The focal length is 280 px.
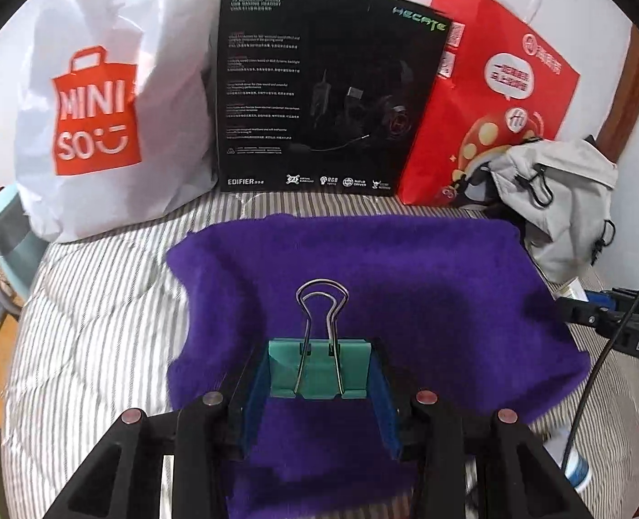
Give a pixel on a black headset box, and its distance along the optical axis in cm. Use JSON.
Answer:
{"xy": [319, 90], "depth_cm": 22.6}

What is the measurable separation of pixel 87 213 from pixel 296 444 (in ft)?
0.869

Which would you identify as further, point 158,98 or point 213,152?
point 213,152

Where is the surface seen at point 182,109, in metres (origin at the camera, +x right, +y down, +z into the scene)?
(-0.114, -0.127, 0.190)

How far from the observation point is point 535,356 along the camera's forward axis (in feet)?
0.676

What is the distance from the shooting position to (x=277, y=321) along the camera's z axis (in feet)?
0.666

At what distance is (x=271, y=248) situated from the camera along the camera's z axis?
0.226 metres

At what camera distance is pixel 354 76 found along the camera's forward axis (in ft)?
0.716

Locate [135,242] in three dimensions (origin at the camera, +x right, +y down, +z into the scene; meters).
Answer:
(-0.187, -0.020, 0.240)

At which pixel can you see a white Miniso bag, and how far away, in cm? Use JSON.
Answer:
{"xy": [105, 108], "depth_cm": 13.3}

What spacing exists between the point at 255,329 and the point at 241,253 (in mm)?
62

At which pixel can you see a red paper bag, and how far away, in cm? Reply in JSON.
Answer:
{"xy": [496, 108], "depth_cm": 22.7}

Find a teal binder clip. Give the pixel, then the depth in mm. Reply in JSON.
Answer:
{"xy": [319, 370], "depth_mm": 106}

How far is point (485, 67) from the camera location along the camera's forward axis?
19.1 centimetres

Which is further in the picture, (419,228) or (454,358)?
(419,228)

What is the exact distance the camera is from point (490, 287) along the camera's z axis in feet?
0.841

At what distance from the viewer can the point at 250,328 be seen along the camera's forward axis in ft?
0.618

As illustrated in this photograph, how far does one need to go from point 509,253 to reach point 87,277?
452 millimetres

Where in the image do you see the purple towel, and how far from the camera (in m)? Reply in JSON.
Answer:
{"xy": [391, 276], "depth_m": 0.246}

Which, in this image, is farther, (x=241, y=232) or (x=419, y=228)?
(x=419, y=228)

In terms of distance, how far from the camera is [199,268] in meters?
0.187

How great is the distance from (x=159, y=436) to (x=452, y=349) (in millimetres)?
217
